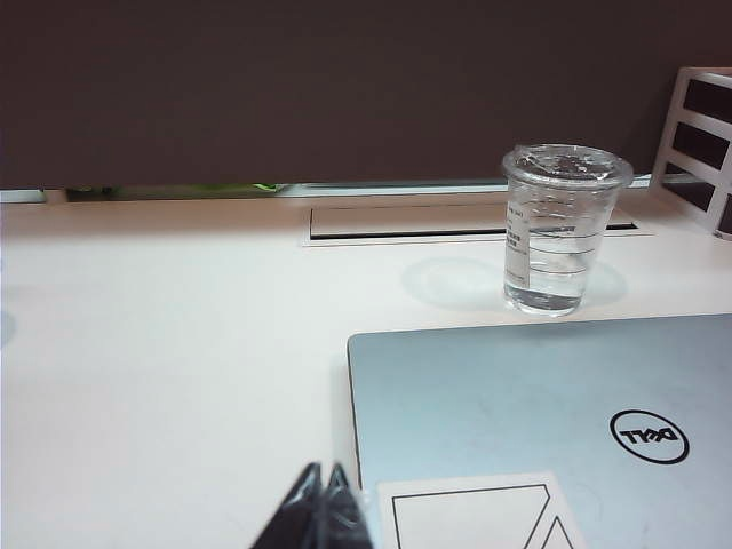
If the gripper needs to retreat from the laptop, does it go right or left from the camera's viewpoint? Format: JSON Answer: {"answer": "left"}
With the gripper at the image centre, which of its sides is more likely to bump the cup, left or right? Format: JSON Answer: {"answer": "right"}
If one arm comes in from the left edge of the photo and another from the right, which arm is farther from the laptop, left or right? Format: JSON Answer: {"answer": "left"}
